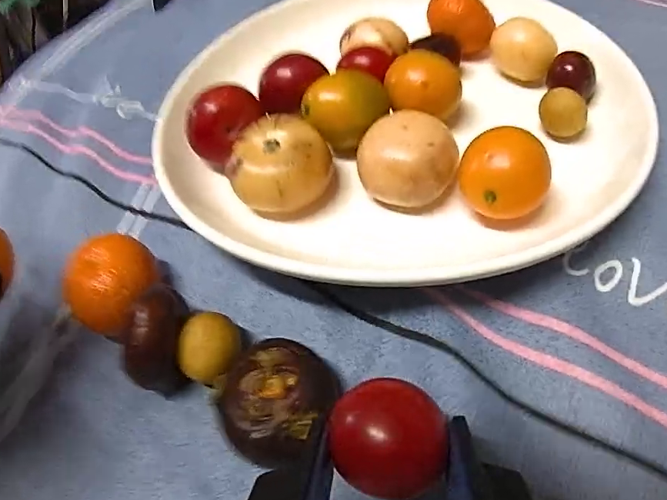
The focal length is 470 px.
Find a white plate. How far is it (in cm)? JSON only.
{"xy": [357, 241], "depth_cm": 19.4}
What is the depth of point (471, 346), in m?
0.169
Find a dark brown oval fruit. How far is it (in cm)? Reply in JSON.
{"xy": [160, 311], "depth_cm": 15.7}
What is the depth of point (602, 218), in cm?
15.7
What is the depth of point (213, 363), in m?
0.163
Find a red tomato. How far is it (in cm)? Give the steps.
Pixel: (387, 429)
Opposite edges: (387, 378), (387, 498)
Span in the image = 498 - 378 = 120 px
Physical span ≈ 2.9 cm
Distance from the camera = focal length · physical span / span in the image = 470 · 2.9 / 120 = 11.4 cm
